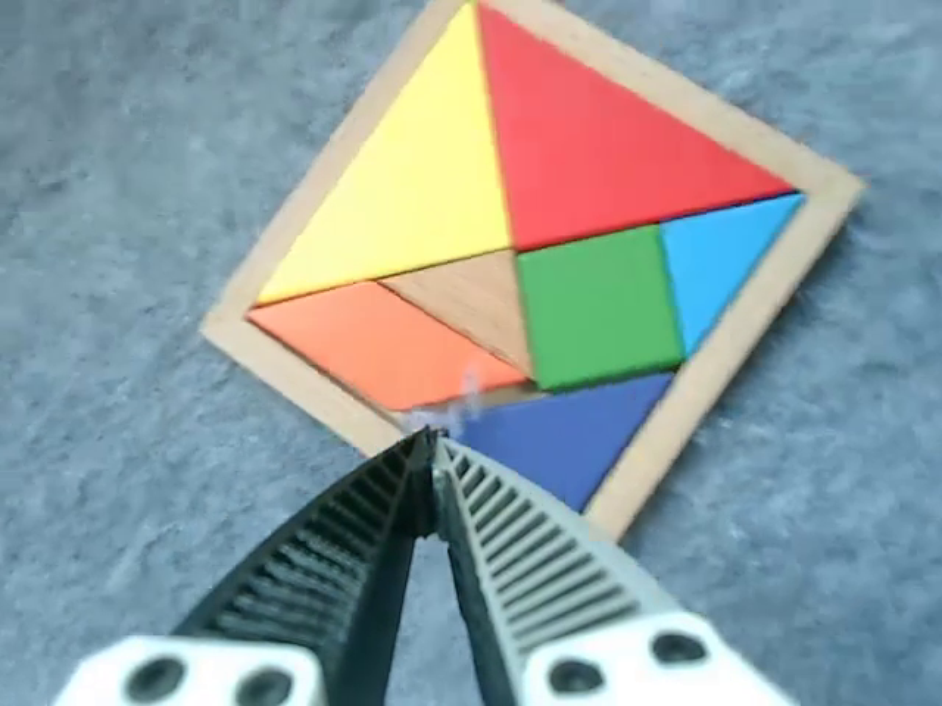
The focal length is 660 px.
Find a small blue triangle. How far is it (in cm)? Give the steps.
Position in the image: (714, 249)
Edge pixels: (670, 222), (746, 276)
Span in pixels = √((746 − 670)² + (276 − 222)²) = 93 px
Real span ≈ 2.2 cm
Distance = focal length × real span ÷ span in pixels = 660 × 2.2 ÷ 93 = 15.6 cm
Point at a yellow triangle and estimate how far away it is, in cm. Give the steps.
Position in the image: (417, 202)
Edge pixels: (360, 150), (499, 249)
Span in pixels = √((499 − 360)² + (249 − 150)²) = 171 px
Real span ≈ 4.7 cm
Distance = focal length × real span ÷ span in pixels = 660 × 4.7 ÷ 171 = 18.1 cm
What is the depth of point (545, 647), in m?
0.075
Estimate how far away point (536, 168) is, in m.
0.168
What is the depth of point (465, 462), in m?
0.118
